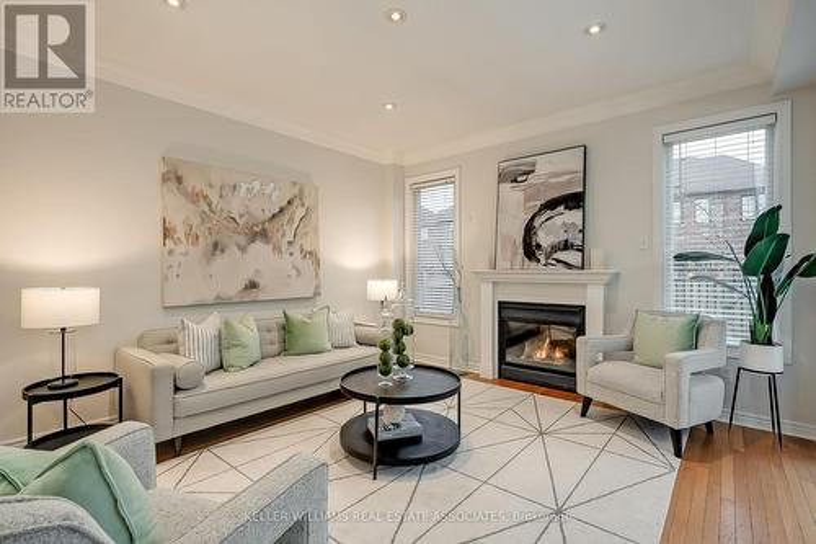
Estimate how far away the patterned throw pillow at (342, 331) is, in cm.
414.5
